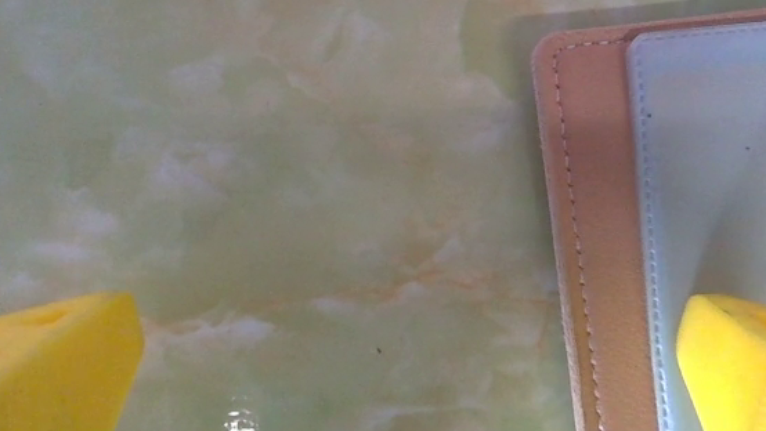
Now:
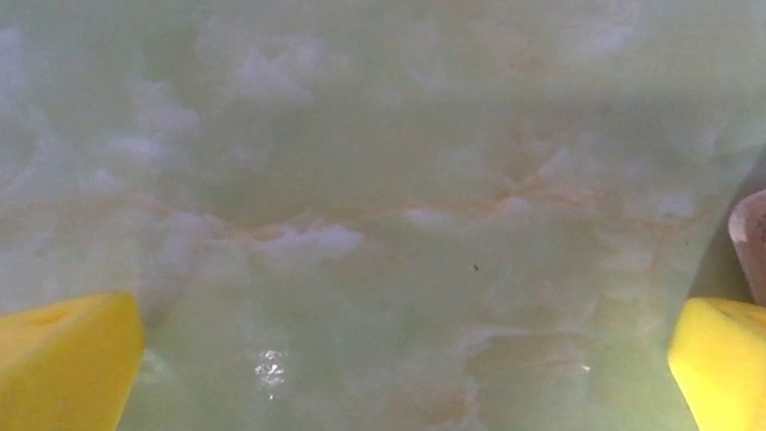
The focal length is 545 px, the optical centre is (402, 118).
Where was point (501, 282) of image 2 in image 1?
[403, 363]
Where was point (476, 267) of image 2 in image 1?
[379, 350]
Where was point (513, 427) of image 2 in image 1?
out of view
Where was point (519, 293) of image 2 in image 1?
[420, 373]
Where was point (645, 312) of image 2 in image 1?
[536, 385]
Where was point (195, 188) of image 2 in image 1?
[114, 288]
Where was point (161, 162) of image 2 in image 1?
[81, 264]
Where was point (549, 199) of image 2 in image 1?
[443, 283]
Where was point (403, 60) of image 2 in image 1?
[305, 161]
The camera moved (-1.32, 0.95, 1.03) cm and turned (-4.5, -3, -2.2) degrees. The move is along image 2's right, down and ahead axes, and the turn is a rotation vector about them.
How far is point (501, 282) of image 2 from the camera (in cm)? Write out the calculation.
Match in image 1: (403, 363)
Lens distortion: small
Corrected for the turn = (403, 363) rotated by (4.5, 3, 2.2) degrees = (423, 314)
Parallax in x = 423 - 501 = -78 px
Pixels from centre = 423 - 402 = 21 px
Depth = (focal length * move right - pixels from centre * move ahead) / parallax = (545 * (-1.32) - 21 * 1.03) / (-78) = (-719.4 - 21.63) / (-78) = -741.03 / (-78) = 9.5 cm
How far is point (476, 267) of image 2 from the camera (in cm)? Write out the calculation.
Match in image 1: (379, 350)
Lens distortion: small
Corrected for the turn = (379, 350) rotated by (4.5, 3, 2.2) degrees = (400, 300)
Parallax in x = 400 - 476 = -76 px
Pixels from centre = 400 - 402 = -2 px
Depth = (focal length * move right - pixels from centre * move ahead) / parallax = (545 * (-1.32) - (-2) * 1.03) / (-76) = (-719.4 - (-2.06)) / (-76) = -717.34 / (-76) = 9.4 cm
